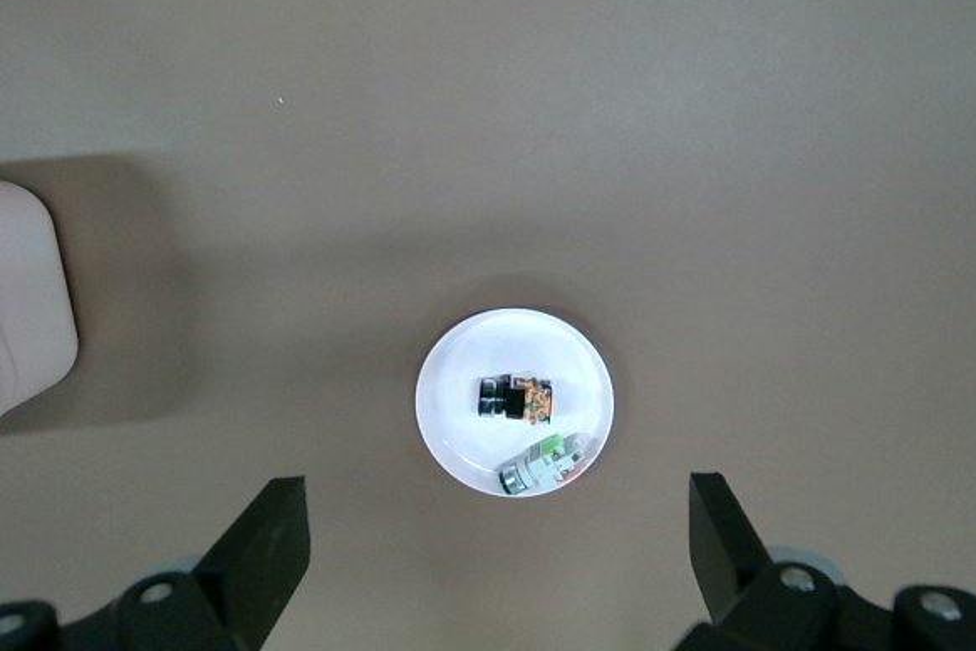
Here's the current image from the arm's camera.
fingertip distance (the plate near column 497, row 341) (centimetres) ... 45
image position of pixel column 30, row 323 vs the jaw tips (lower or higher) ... higher
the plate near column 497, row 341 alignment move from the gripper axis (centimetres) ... left: 3, down: 8
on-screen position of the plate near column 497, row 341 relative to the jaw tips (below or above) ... above
